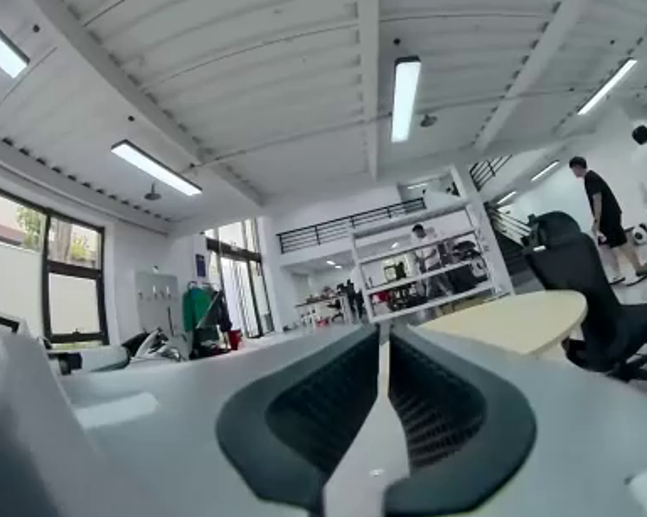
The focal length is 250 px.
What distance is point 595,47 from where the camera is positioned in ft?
3.856

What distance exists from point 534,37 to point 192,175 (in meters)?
4.199

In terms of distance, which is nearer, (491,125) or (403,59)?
(403,59)

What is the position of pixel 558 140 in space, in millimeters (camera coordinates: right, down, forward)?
(4169, -2001, 2958)

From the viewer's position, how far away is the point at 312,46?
1.524 metres

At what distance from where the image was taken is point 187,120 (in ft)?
6.962

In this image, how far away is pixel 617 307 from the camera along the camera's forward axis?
2.040ft

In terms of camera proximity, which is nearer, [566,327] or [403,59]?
[566,327]

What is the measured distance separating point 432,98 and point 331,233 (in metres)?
3.549

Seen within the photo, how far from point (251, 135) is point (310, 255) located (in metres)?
3.225

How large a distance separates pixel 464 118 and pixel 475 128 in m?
0.487

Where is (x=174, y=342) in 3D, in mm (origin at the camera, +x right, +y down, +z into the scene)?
(-2227, 1284, 3725)

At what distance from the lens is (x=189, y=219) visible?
442.6 cm

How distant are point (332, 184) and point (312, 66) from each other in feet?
7.582

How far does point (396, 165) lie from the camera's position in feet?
12.237

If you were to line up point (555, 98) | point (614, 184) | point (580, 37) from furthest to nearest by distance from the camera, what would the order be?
point (614, 184), point (555, 98), point (580, 37)

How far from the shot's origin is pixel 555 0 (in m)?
0.837

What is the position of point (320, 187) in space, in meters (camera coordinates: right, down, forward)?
(-0.065, -1.132, 4.035)

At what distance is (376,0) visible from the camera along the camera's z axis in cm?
102.0

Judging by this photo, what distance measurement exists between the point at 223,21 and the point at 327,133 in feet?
5.554

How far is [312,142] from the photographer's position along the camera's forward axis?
112.86 inches

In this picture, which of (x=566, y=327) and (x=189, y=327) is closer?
(x=566, y=327)

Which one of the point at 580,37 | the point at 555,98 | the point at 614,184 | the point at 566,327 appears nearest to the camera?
the point at 566,327
